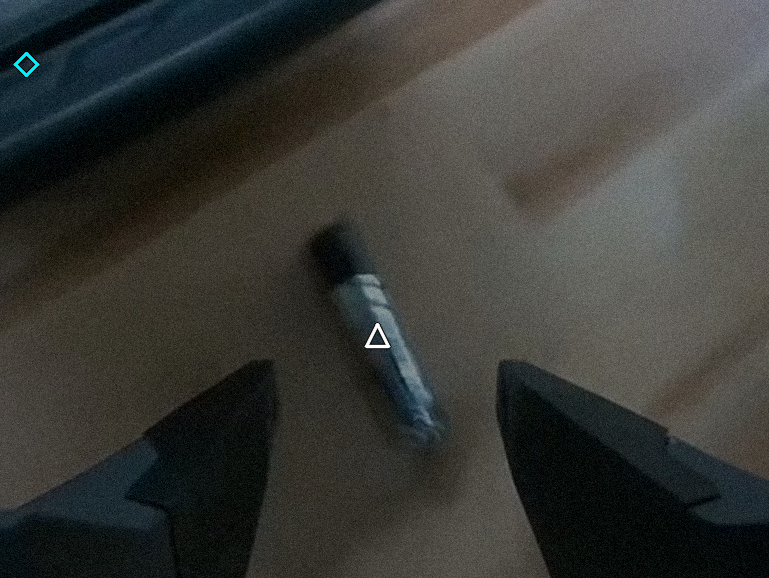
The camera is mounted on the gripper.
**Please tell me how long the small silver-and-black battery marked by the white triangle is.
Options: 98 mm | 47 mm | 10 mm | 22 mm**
47 mm

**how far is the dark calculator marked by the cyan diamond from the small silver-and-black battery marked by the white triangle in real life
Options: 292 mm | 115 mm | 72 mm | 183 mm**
72 mm

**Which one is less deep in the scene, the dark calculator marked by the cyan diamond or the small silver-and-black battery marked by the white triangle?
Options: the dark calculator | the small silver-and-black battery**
the dark calculator

